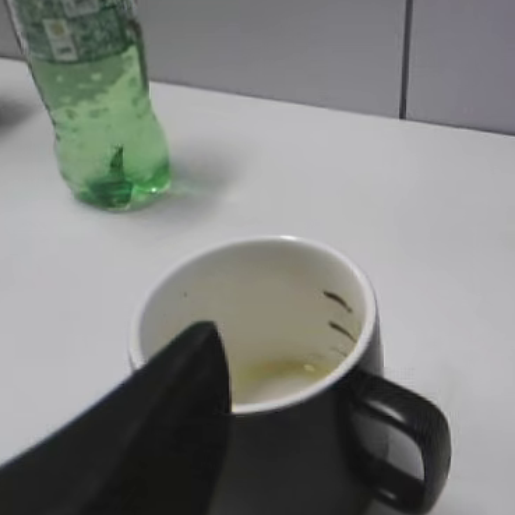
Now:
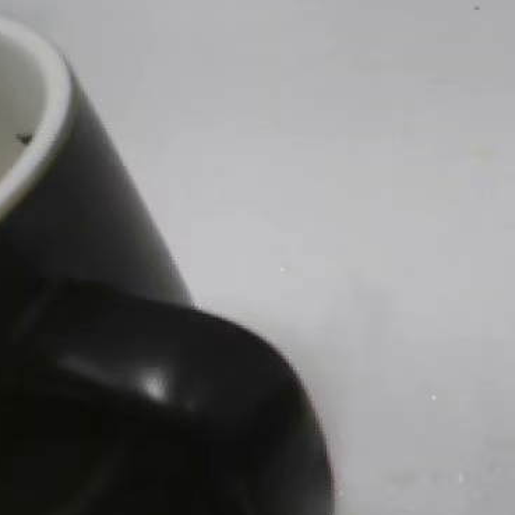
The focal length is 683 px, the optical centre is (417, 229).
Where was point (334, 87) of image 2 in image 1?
[436, 235]
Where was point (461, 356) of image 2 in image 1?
[499, 418]
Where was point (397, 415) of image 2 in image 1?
[463, 445]
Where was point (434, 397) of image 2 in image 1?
[483, 438]
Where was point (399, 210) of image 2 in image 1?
[471, 326]
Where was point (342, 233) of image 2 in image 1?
[438, 337]
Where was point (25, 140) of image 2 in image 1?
[325, 301]
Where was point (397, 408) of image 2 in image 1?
[463, 441]
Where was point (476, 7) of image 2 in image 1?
out of view
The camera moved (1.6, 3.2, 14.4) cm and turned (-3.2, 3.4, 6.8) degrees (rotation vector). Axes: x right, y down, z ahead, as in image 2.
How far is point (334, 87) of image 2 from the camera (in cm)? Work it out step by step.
Same point in image 1: (436, 235)
Lens distortion: small
Without the rotation = (436, 235) rotated by (3.2, -3.4, -6.8) degrees = (394, 197)
Parallax in y = 197 - 87 = 110 px
Pixels from centre = 197 - 229 = -32 px
Depth = (focal length * move down - pixels from centre * move ahead) / parallax = (683 * 3.2 - (-32) * 14.4) / 110 = (2185.6 - (-460.8)) / 110 = 2646.4 / 110 = 24.1 cm
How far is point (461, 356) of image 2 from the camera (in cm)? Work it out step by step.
Same point in image 1: (499, 418)
Lens distortion: small
Without the rotation = (499, 418) rotated by (3.2, -3.4, -6.8) degrees = (476, 368)
Parallax in x = 476 - 461 = 15 px
Pixels from centre = 476 - 417 = 59 px
Depth = (focal length * move right - pixels from centre * move ahead) / parallax = (683 * 1.6 - 59 * 14.4) / 15 = (1092.8 - 849.6) / 15 = 243.2 / 15 = 16.2 cm
